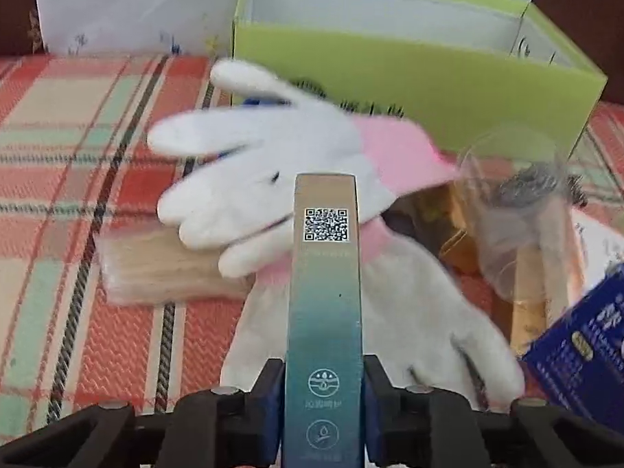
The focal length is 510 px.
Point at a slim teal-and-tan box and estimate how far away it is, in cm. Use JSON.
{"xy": [324, 301], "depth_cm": 14.8}
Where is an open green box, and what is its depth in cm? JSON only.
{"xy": [419, 82], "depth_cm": 33.3}
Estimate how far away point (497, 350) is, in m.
0.215
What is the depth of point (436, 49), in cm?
31.4
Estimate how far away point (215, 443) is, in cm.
8.0
